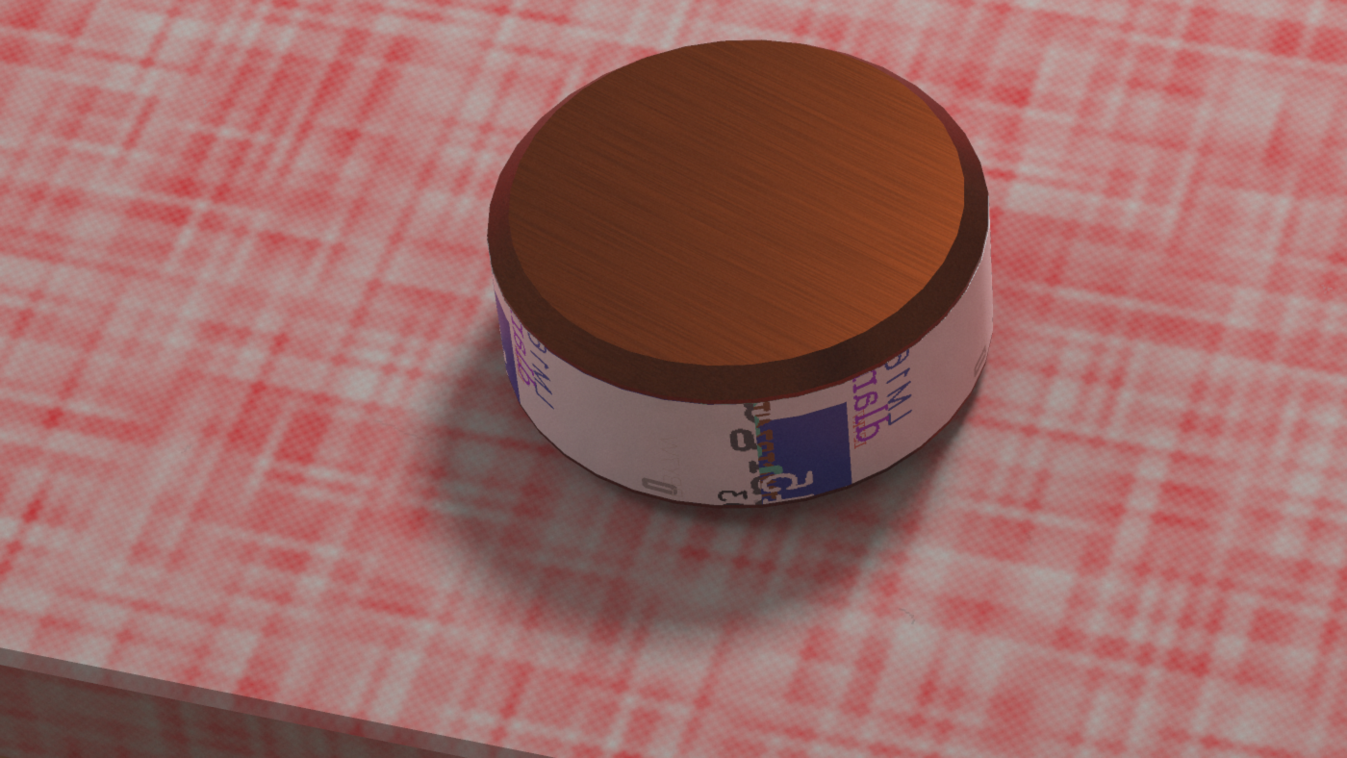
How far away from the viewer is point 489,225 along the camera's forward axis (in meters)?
0.823

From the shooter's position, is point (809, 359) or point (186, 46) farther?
point (186, 46)

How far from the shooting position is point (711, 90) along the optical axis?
83.6cm

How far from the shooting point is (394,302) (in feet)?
2.809

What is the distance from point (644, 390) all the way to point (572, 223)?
0.037m

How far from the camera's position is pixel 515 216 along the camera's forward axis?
81.9 cm

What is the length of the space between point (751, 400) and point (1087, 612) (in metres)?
0.065

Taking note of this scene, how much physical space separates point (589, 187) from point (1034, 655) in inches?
4.36

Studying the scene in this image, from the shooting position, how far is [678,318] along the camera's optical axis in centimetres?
80.0

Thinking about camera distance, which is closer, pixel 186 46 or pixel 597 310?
pixel 597 310

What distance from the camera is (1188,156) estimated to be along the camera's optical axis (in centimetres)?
86.6

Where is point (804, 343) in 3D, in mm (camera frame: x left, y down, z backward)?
(-21, -6, -794)

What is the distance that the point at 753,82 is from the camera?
2.745ft

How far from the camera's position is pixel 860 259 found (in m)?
0.806

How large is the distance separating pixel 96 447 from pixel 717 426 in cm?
11.4

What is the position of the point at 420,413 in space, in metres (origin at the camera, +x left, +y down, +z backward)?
(0.044, 0.006, -0.838)
